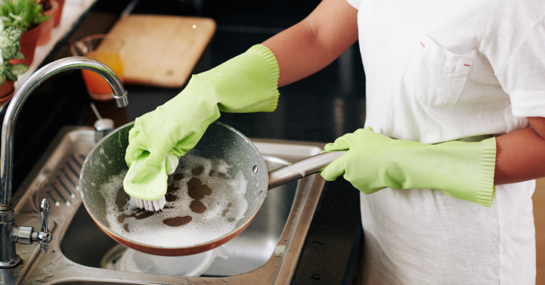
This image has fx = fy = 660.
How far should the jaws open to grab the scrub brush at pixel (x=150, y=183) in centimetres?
6.5
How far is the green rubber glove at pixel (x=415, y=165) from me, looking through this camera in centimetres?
96.4
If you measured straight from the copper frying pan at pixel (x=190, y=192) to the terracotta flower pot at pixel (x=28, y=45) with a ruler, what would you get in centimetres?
46.4
